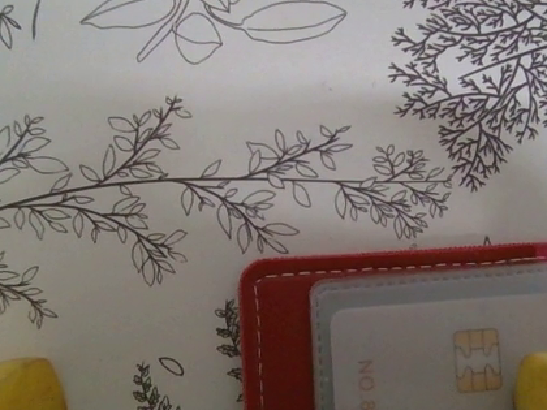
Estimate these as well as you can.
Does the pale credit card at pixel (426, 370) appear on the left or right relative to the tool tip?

Right.

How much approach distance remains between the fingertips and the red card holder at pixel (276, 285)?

0.008 metres.

